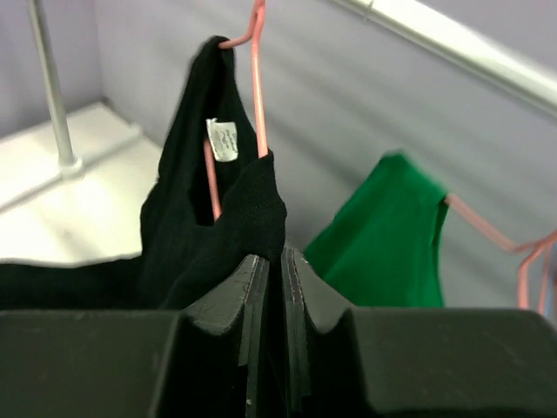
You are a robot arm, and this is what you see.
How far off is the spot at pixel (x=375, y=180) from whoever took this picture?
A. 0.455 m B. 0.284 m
A.
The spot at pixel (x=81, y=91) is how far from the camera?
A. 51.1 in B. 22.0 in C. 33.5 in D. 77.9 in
C.
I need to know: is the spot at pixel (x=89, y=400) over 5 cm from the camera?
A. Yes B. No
B.
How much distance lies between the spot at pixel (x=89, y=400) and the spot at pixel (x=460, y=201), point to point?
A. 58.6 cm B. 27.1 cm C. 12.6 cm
A.
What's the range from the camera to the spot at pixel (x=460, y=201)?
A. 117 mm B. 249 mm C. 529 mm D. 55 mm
C.
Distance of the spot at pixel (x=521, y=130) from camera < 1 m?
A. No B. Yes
B.
